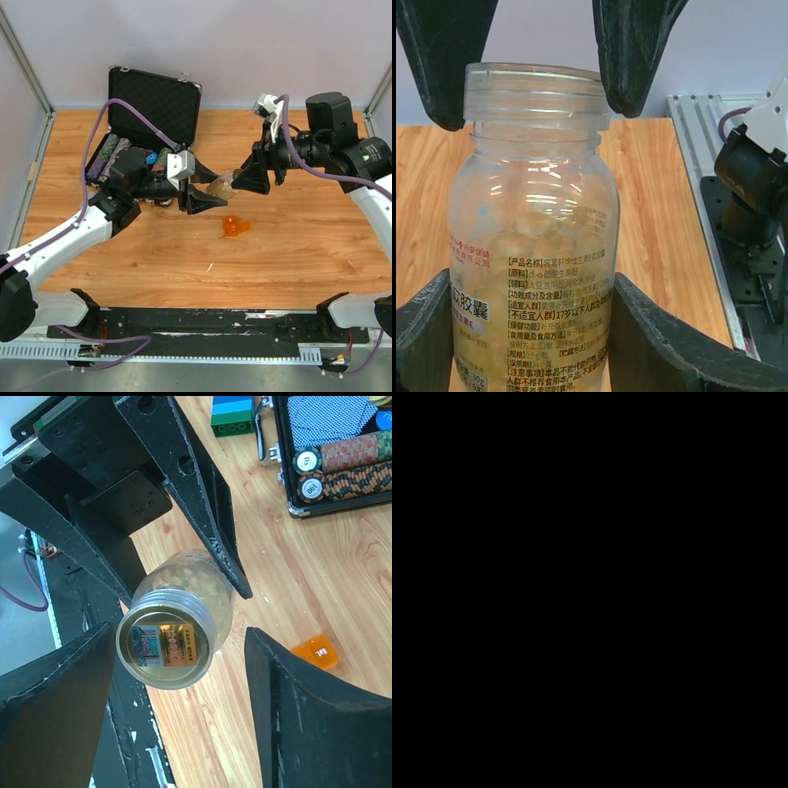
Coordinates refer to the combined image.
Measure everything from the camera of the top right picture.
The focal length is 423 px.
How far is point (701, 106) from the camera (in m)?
0.706
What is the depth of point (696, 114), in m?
0.693
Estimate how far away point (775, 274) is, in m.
0.471
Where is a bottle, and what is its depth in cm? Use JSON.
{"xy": [531, 246], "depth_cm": 10.3}
